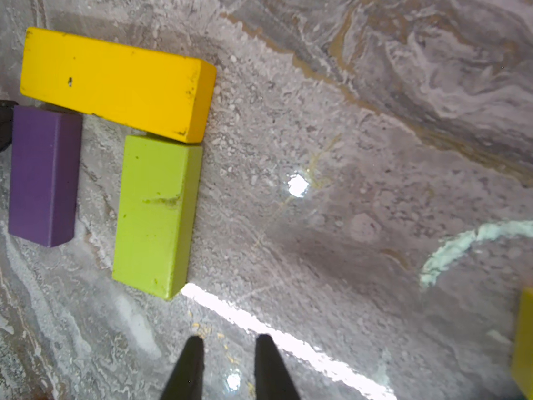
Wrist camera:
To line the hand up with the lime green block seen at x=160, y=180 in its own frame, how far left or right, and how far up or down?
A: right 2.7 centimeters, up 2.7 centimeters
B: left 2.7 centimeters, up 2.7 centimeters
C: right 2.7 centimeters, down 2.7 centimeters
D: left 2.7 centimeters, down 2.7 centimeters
B: left 2.7 centimeters, up 2.7 centimeters
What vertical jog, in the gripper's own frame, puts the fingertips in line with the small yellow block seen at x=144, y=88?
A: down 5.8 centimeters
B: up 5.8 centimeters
B: up 5.8 centimeters
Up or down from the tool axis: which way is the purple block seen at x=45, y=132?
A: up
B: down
A: up
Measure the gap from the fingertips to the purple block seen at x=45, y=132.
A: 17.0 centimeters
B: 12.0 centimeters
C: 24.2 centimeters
B: 12.0 centimeters
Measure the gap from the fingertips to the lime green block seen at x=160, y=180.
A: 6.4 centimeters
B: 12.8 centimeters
A: 6.4 centimeters
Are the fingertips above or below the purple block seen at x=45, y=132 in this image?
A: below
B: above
A: below
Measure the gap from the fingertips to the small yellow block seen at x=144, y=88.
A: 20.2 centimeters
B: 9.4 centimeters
B: 9.4 centimeters
